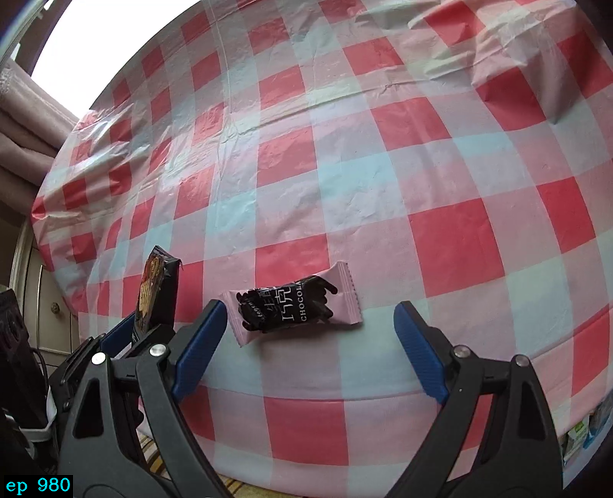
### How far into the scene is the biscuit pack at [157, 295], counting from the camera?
12.6 centimetres

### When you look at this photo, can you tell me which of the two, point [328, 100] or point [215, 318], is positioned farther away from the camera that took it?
point [328, 100]

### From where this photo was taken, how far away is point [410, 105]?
17.0 centimetres

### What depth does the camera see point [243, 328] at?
13.1 centimetres

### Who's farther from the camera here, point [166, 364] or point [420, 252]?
point [420, 252]

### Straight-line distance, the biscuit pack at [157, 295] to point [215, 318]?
6.6 centimetres

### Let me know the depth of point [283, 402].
12.8 centimetres

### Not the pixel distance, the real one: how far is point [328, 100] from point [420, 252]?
16.7 centimetres

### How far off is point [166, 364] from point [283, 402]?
9.9 centimetres

